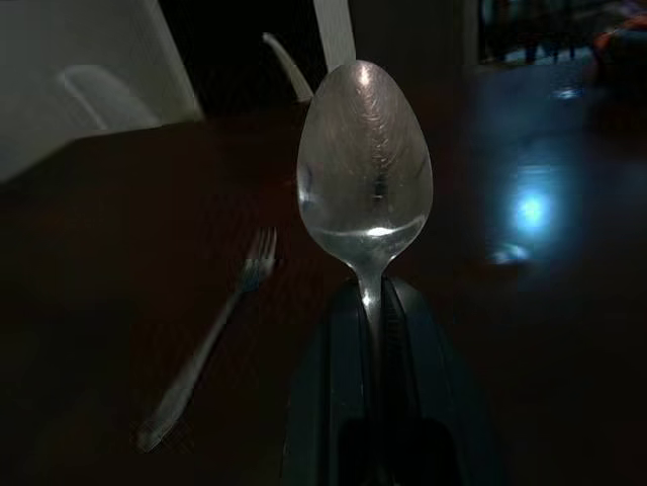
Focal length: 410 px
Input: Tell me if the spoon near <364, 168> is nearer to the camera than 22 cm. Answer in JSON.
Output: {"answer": true}
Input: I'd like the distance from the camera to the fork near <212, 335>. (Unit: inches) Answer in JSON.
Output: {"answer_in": 9.8}
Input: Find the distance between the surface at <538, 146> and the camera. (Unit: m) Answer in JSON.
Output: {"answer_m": 0.356}
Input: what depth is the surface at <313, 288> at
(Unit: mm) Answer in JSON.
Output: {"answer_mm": 263}
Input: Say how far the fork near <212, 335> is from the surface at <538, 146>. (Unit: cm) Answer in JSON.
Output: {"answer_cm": 30.7}
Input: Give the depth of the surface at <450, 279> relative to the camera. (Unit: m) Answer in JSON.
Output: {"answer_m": 0.242}
